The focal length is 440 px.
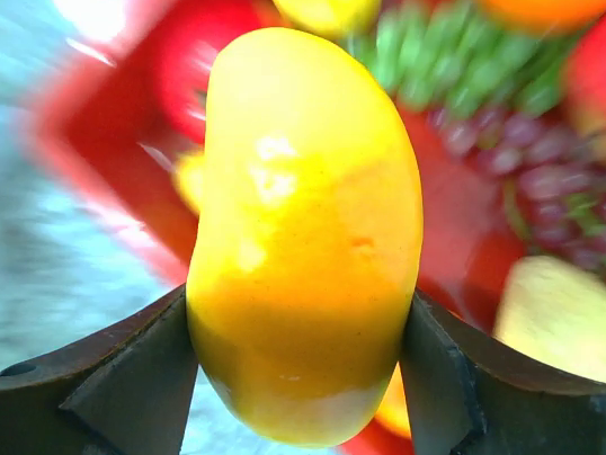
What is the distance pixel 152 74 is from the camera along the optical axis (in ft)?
0.81

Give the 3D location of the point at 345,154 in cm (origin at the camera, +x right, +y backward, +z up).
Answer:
(0.9, -9.9, 1.6)

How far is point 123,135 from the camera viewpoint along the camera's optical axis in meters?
0.27

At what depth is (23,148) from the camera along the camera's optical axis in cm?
30.4

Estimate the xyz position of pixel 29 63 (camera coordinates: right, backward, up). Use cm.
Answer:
(-17.8, -29.2, 10.7)

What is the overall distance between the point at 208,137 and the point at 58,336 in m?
0.29

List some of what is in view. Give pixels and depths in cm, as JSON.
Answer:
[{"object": "yellow-orange mango-like fruit", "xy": [301, 239], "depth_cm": 10.0}]

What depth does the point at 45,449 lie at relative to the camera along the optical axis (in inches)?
2.45

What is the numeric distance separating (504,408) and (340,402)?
6.4cm

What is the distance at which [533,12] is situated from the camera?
18.3 centimetres

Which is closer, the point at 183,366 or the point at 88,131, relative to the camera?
the point at 183,366

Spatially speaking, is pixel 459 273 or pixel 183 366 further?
pixel 459 273

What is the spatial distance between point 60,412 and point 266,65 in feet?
0.26

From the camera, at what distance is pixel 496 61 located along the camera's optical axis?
22.7 cm

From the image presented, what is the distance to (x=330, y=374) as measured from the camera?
0.11 meters

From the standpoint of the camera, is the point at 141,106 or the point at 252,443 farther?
the point at 252,443

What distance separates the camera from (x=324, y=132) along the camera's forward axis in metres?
0.10

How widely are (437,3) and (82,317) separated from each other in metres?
0.32
